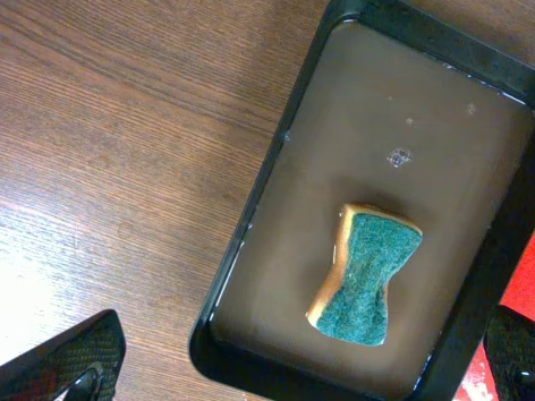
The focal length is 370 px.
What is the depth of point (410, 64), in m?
0.266
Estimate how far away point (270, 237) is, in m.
0.271
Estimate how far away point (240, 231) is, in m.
0.259
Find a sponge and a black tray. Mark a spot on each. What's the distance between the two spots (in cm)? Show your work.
Sponge: at (378, 236), depth ≈ 25.0 cm
Black tray: at (231, 366), depth ≈ 26.2 cm
Offset across the image ≈ 13.9 cm
Depth offset = 26.2 - 25.0 = 1.2 cm
Distance = sqrt(offset across the image^2 + depth offset^2) = sqrt(13.9^2 + 1.2^2) = 14.0 cm
